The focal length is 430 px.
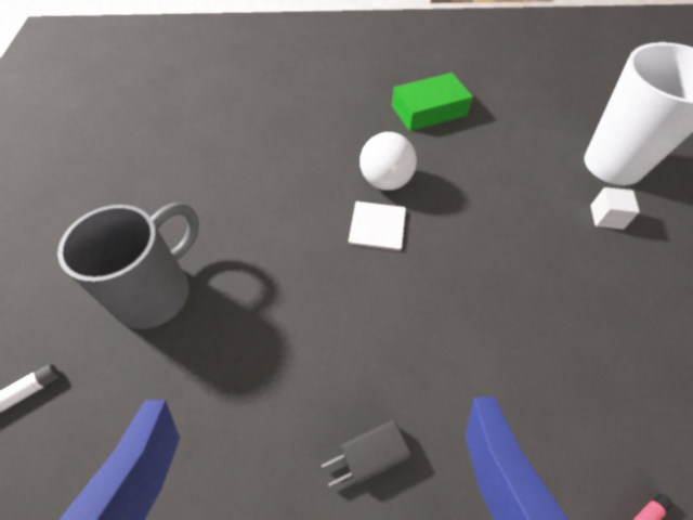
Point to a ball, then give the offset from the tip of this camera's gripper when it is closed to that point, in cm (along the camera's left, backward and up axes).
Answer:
(388, 160), offset (-4.8, -27.6, 14.4)

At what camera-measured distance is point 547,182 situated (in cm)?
46.0

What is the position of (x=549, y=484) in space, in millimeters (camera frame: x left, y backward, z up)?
(-145, -304, -160)

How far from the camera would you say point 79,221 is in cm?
32.5

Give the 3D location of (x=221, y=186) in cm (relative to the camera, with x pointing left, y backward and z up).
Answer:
(13.3, -45.5, 7.8)

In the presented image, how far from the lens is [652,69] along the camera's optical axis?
420mm

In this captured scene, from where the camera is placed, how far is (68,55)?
581 mm

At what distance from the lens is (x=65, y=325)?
0.368 meters

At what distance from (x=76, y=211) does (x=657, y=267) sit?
0.573 m

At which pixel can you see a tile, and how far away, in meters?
(377, 226), 0.421 meters

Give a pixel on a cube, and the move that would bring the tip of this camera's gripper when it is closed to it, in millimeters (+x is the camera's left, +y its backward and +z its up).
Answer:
(614, 208), offset (-263, -274, 98)

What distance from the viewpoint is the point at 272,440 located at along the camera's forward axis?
319 millimetres

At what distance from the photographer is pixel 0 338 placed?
14.24 inches

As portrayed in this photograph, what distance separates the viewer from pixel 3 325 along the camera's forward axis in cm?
36.8

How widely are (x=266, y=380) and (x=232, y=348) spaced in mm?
42

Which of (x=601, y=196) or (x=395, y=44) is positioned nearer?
(x=601, y=196)

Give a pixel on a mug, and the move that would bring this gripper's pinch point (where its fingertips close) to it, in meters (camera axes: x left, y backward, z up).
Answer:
(118,247), offset (0.188, -0.234, 0.060)

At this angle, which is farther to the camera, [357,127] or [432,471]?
[357,127]

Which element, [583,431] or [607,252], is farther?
[607,252]

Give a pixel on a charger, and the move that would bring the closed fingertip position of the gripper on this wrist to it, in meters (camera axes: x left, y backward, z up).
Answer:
[373, 452], offset (-0.027, -0.168, -0.086)

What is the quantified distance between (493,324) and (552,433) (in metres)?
0.094

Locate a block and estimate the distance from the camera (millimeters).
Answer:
(431, 101), 492 millimeters

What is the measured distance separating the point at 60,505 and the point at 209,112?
0.416 metres
